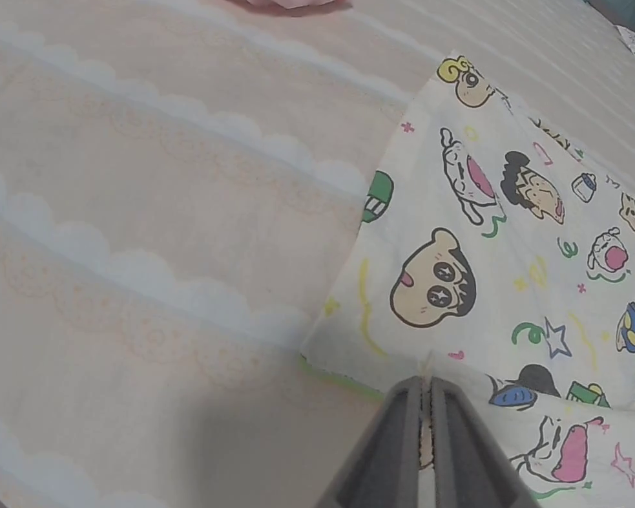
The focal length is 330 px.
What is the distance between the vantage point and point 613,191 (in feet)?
0.71

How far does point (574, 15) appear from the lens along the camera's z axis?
0.51 metres

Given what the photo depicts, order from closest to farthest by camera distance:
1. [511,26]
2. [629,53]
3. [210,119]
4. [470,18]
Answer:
[210,119]
[470,18]
[511,26]
[629,53]

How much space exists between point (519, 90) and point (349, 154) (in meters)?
0.21

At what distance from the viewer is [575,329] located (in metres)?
0.16

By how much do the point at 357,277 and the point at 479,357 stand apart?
0.07 m

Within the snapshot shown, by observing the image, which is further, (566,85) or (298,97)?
(566,85)

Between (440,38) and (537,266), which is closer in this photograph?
(537,266)

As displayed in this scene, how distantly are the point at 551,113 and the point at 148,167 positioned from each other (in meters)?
0.33

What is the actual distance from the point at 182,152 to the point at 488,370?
167 mm

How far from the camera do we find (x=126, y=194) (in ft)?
0.44

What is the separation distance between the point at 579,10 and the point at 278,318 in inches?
41.65

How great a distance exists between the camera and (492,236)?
0.17m

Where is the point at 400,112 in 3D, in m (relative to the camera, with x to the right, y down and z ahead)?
(0.048, -0.086, 0.188)

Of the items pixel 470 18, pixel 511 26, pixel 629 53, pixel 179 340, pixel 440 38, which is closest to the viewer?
pixel 179 340

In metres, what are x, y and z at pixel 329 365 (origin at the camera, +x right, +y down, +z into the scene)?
(0.003, 0.042, 0.127)

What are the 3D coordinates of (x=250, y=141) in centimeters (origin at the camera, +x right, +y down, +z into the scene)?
(-3.3, -5.2, 15.7)

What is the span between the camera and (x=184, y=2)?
18.5 centimetres

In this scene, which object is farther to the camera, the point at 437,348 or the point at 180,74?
the point at 180,74

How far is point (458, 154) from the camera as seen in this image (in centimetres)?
18.1

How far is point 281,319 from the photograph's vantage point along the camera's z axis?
131 millimetres

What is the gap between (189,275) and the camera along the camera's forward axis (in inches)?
5.10

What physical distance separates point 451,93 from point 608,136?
0.26m
